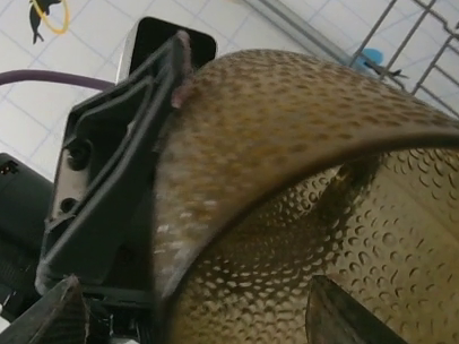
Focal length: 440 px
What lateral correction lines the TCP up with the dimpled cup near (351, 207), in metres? right: 0.05 metres
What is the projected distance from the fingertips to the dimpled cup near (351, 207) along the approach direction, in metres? 0.04 metres
